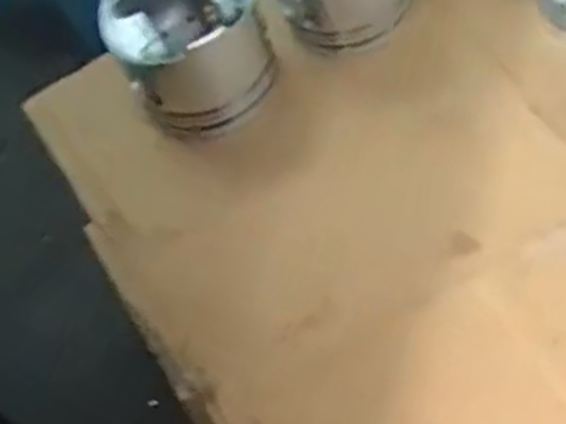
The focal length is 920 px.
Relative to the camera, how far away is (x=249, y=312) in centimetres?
59.8

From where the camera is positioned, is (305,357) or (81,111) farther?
(81,111)

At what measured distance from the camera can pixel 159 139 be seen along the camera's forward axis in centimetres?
69.4

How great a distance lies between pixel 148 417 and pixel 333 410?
1.447 feet

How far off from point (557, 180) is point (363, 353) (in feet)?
0.629

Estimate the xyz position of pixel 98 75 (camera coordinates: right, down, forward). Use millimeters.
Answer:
(-137, -101, 706)

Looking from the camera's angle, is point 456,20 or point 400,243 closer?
point 400,243

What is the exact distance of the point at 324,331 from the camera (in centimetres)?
58.2

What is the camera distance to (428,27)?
0.718m

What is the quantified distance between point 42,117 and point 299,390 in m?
0.317

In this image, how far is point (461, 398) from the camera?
0.542m

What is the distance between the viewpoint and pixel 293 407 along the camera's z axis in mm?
561

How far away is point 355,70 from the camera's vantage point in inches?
27.99

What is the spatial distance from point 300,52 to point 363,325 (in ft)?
0.755

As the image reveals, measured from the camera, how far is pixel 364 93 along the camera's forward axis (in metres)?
0.703

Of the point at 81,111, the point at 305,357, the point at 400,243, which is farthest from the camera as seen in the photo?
the point at 81,111

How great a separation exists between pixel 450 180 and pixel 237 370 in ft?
0.687

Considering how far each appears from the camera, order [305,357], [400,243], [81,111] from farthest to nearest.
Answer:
[81,111] → [400,243] → [305,357]

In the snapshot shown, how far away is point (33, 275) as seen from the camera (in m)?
1.053

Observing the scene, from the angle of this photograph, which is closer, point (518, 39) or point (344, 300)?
point (344, 300)

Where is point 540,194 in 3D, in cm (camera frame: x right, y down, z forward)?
(17.8, -1.2, 63.2)

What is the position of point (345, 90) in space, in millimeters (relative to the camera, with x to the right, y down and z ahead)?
(48, -92, 706)

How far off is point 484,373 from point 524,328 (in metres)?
0.042
